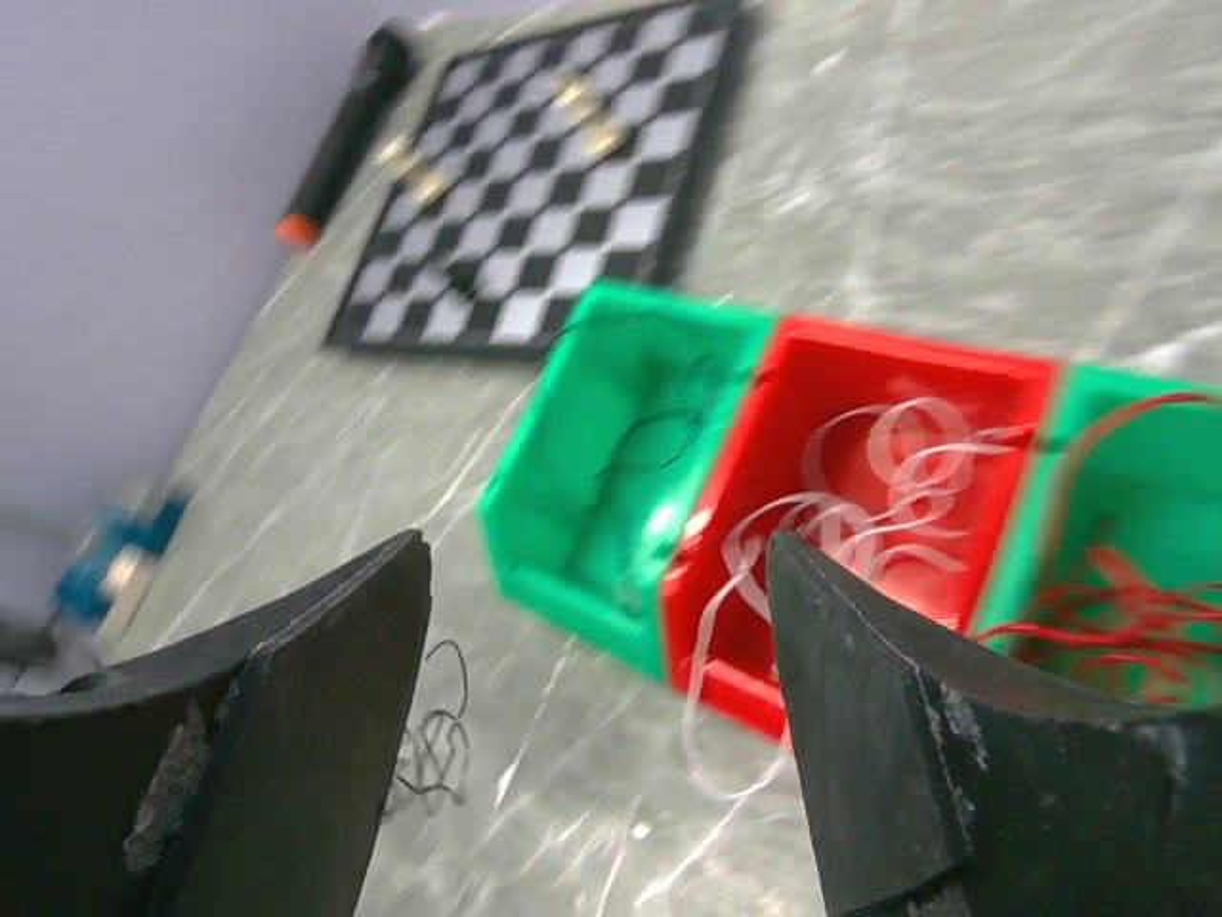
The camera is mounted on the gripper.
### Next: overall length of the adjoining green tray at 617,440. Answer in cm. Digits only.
18.2

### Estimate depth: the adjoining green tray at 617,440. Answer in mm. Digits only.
456

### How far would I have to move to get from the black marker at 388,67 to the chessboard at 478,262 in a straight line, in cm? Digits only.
32.8

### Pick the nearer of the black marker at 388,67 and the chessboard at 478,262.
chessboard

